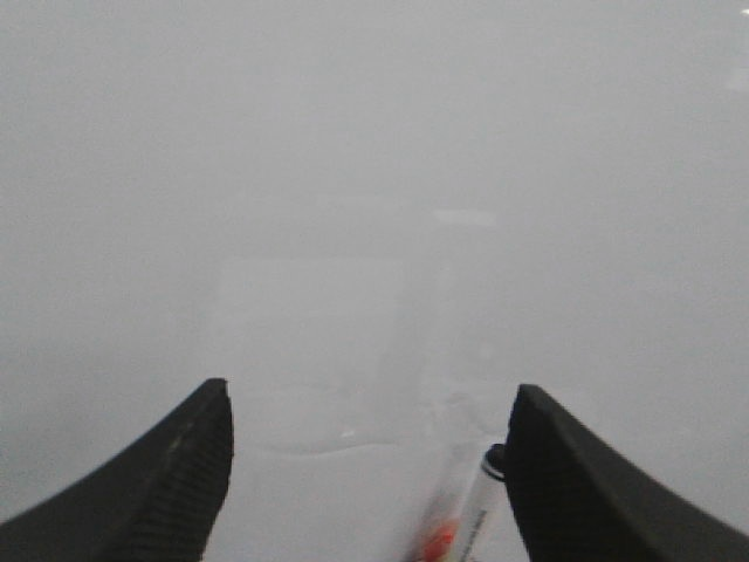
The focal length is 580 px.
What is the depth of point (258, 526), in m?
0.224
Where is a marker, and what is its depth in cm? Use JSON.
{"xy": [487, 492], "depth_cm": 23.4}
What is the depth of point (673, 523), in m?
0.071
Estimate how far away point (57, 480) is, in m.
0.211
